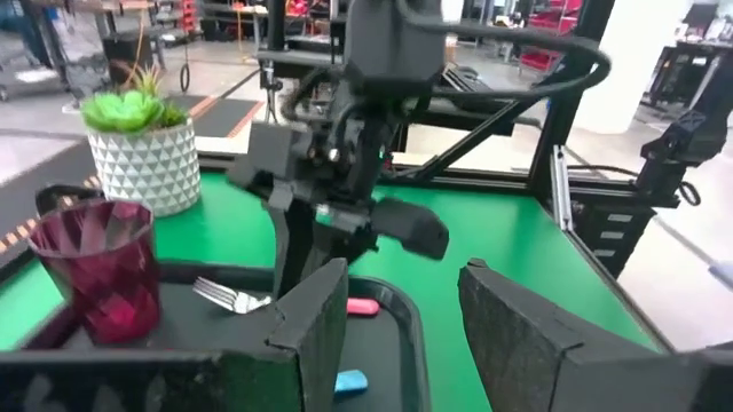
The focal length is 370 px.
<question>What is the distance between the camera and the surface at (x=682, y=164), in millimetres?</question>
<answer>700 millimetres</answer>
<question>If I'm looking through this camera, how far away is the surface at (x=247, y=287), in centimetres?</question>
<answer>44.9 centimetres</answer>
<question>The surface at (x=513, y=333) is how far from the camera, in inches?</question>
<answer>2.8 inches</answer>
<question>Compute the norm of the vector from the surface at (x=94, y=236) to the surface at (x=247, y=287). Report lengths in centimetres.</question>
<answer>16.8 centimetres</answer>
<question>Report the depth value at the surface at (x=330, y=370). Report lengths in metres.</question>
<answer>0.081 metres</answer>
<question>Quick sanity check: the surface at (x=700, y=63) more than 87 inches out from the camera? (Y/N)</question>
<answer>Y</answer>
